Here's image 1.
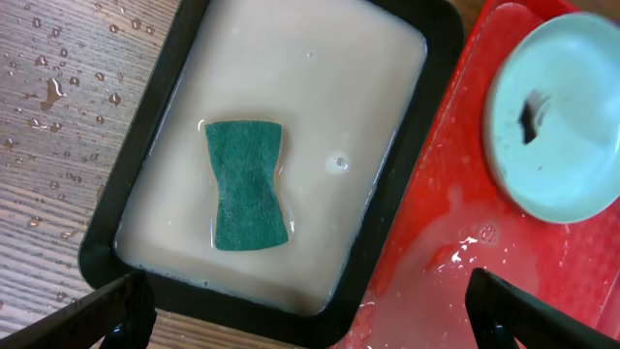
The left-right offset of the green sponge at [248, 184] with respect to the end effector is 4.5 centimetres left.
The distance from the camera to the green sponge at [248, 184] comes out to 23.0 centimetres.
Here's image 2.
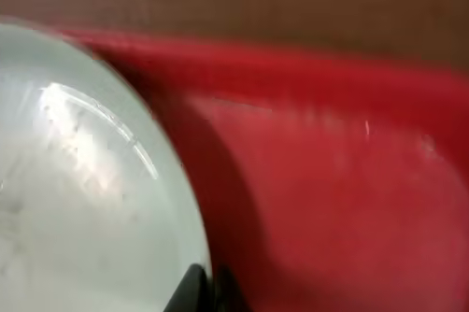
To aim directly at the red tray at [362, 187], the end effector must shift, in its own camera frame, up.
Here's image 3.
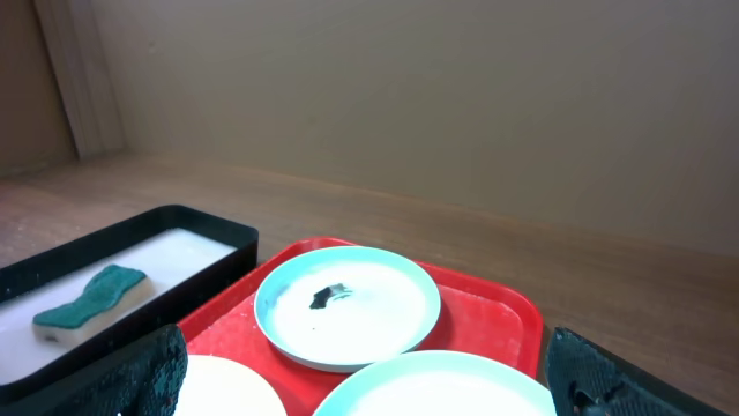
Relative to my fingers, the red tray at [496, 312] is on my right.
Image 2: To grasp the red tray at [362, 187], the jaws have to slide right.
